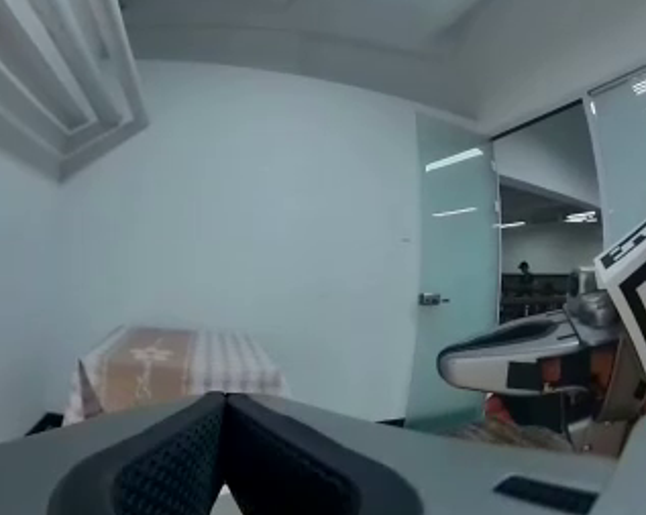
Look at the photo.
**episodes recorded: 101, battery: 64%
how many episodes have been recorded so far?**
101 episodes

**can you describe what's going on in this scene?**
dark gripper fingers reach in from the bottom of the view, over a pale grey surface. behind them is a plain white wall with something draped in a patterned cloth on the left, and a frosted glass door stands open on the right. some robot-like equipment sits at the right side, with another room visible through the doorway.

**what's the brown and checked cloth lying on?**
a table or similar piece of furniture by the wall

**The table at (162,363) or the spot at pixel (375,123): which one is nearer the camera?**
the table at (162,363)

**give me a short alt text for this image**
a wrist camera view of a white-walled room with a cloth-covered table, an open glass door and part of a robot on the right.

